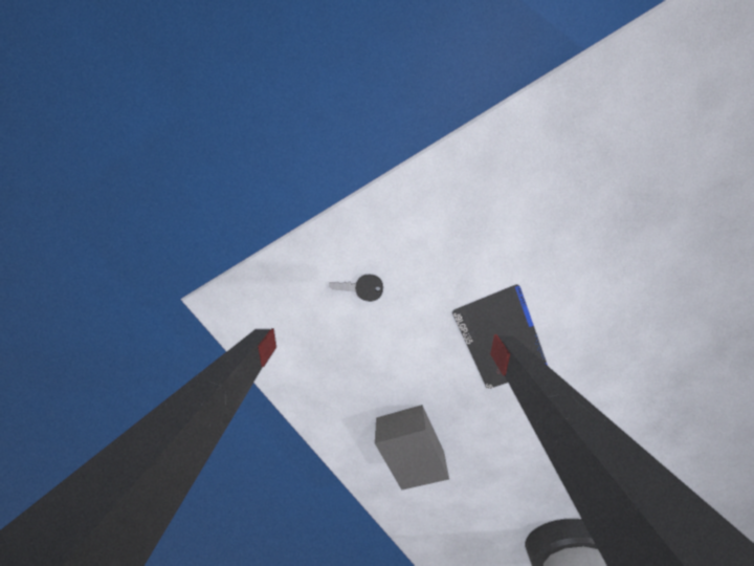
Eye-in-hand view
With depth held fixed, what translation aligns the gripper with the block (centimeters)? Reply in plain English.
Needs 2.5 centimeters to the right and 14.5 centimeters down to point at the block.

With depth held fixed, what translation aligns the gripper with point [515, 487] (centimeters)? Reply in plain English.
Needs 14.0 centimeters to the right and 23.2 centimeters down to point at point [515, 487].

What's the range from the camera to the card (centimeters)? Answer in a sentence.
The card sits about 21.2 centimeters away.

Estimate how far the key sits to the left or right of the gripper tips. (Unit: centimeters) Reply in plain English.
1.6 centimeters to the left to line up with the key.

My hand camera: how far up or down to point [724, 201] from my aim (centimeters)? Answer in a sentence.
Offset is 5.6 centimeters up.

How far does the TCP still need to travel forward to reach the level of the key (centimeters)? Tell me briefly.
8.3 centimeters forward.

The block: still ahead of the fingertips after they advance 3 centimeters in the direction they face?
yes

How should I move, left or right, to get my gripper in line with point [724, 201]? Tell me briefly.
My answer: right.

